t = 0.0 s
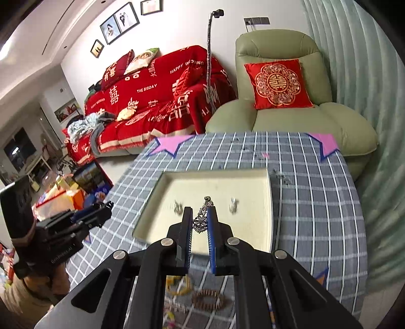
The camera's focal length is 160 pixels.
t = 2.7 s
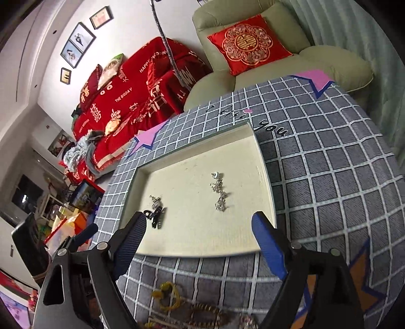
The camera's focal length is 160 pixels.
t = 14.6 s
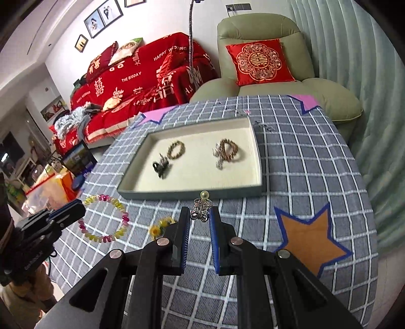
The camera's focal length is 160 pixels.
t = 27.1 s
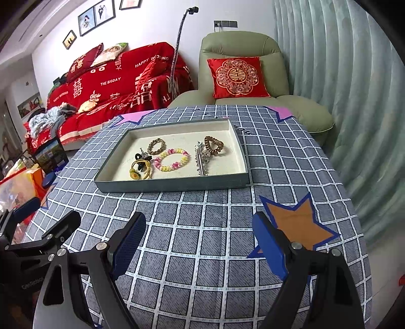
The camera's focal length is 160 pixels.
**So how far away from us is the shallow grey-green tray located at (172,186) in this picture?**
257 mm.

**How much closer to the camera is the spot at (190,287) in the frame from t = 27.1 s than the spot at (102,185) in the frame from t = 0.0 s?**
561 mm.

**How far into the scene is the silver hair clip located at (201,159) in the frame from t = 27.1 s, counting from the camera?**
312 mm.

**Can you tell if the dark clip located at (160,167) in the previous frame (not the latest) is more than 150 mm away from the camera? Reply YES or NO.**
YES.

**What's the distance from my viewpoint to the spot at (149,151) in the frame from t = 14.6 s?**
419 mm.

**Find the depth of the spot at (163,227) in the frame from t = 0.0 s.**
344 mm.

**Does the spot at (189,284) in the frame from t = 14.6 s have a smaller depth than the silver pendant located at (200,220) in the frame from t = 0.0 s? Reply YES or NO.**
NO.

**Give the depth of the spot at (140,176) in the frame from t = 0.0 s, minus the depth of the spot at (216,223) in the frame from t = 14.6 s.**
425 mm.

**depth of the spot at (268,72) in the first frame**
794 mm.

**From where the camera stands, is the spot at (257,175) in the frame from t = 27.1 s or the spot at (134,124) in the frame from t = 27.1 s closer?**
The spot at (257,175) in the frame from t = 27.1 s.

